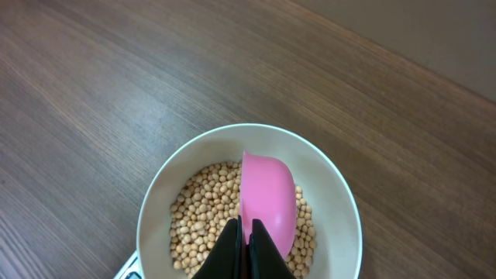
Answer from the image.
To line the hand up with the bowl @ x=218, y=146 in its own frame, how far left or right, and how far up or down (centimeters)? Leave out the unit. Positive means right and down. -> (-2.6, 3.3)
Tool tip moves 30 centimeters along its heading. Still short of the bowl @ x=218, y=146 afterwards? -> Nope.
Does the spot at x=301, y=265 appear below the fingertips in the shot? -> Yep.
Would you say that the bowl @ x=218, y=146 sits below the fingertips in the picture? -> Nope.
